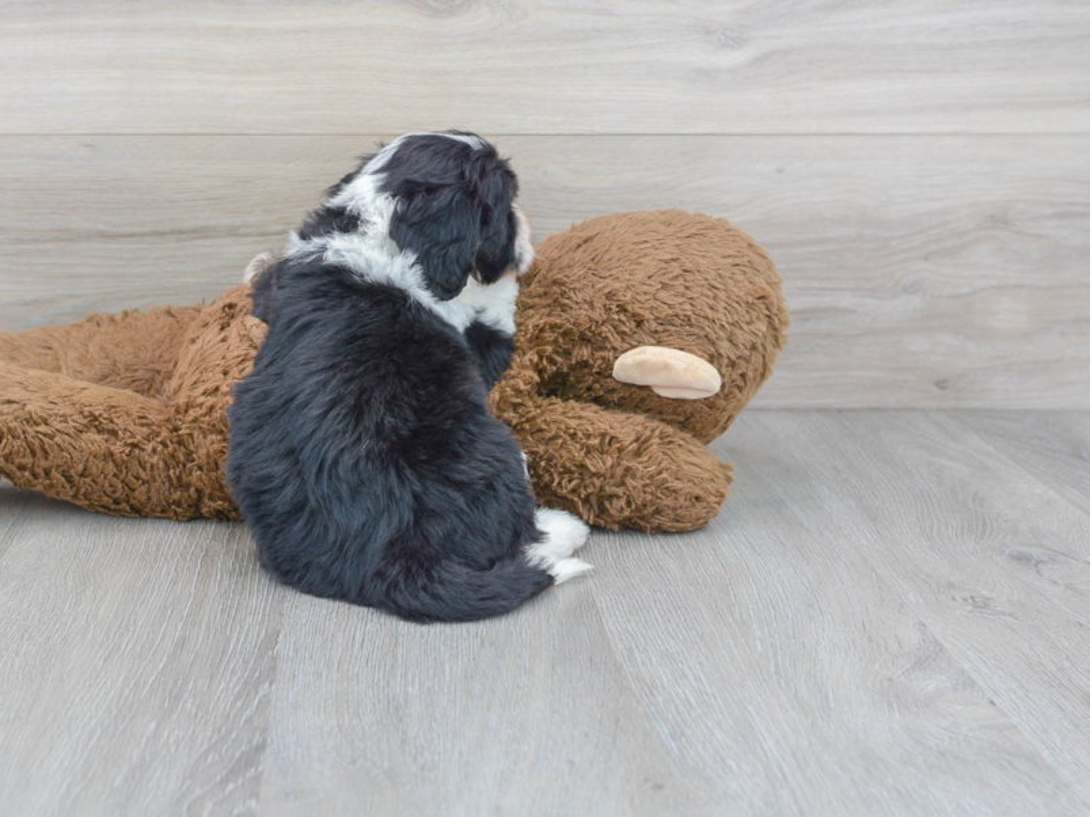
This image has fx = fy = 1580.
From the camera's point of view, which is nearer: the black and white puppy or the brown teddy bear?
the black and white puppy
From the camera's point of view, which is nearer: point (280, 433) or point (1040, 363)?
point (280, 433)
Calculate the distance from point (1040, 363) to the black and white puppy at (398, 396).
around 0.609 meters
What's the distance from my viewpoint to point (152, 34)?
around 1.141 meters
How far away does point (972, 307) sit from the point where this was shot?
around 1.229 meters
